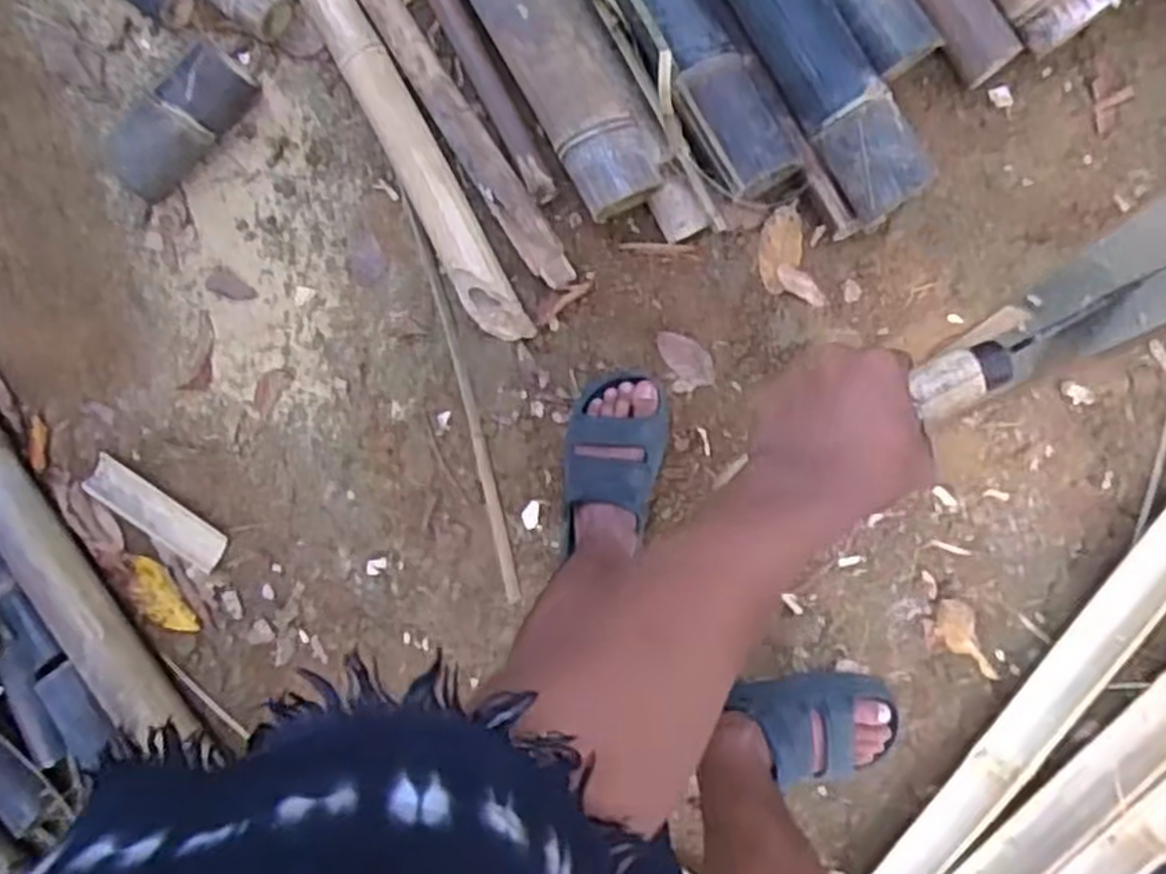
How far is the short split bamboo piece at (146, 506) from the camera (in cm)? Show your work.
Opposite edges: (93, 472), (221, 560)
Actual size: about 21.5 cm
Apparent size = sqrt((221 - 93)^2 + (560 - 472)^2) = 155 px
Focal length: about 900 px
Distance from the camera = focal length * actual size / apparent size = 900 * 21.5 / 155 = 124.8 cm
